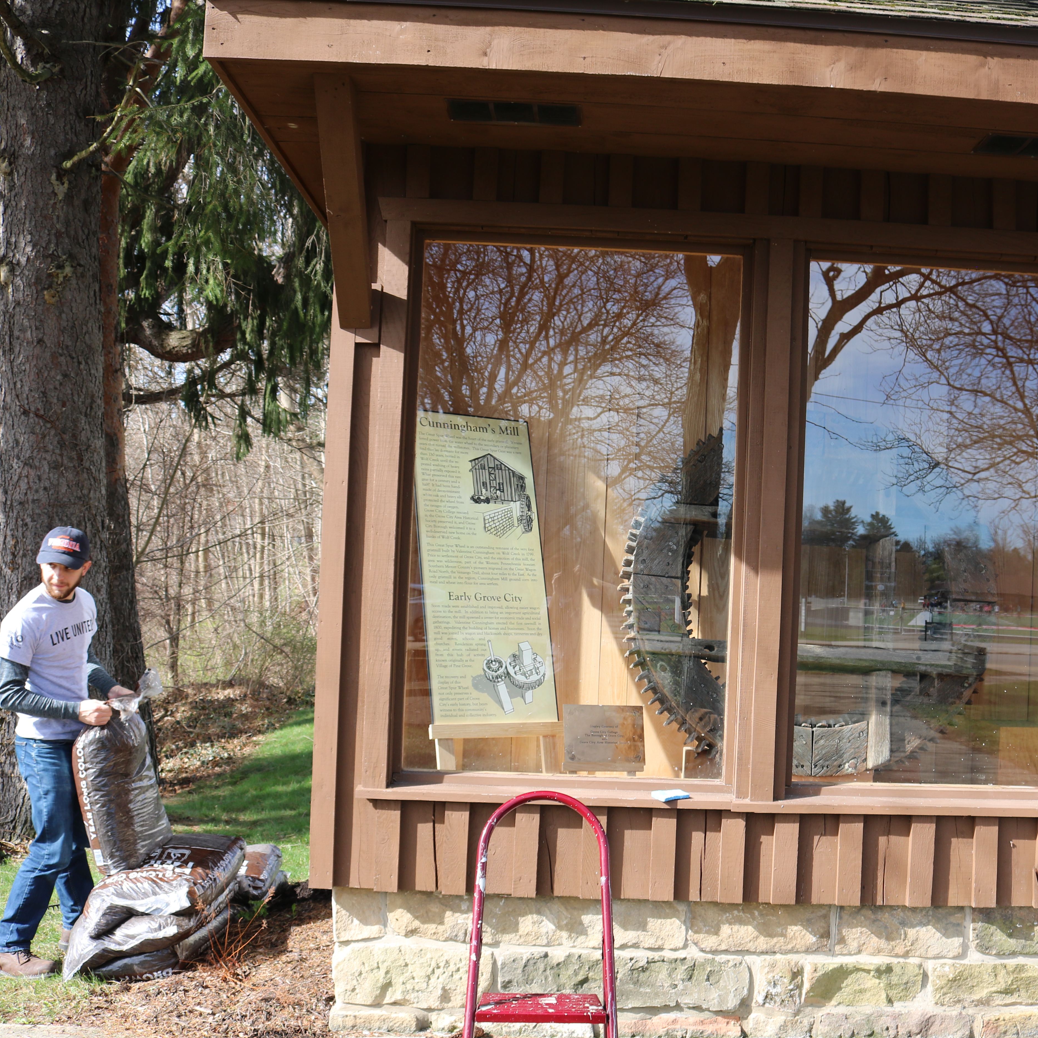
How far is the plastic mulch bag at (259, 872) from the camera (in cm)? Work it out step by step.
Endpoints: (266, 843), (251, 901)
Real size ≈ 28.0 cm
Size in pixels = √((266 − 251)² + (901 − 843)²) = 60 px
Focal length ≈ 1120 px
Distance = focal length × real size / size in pixels = 1120 × 28.0 / 60 = 522.7 cm
